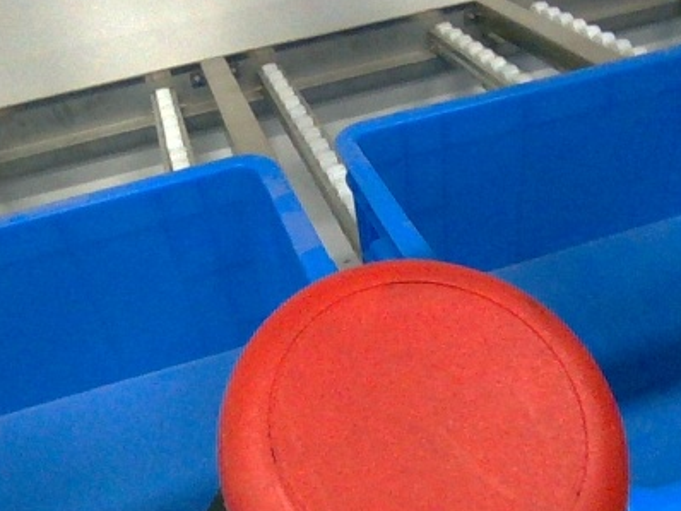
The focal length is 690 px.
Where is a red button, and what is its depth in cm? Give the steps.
Location: (425, 462)
Endpoints: (219, 461), (628, 461)
Size in the image = 628 − 219 = 409 px
True size ≈ 3.7 cm
Depth = focal length × true size ÷ size in the image = 690 × 3.7 ÷ 409 = 6.2 cm
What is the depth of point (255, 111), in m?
1.006
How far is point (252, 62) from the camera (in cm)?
105.7
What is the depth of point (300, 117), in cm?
91.2
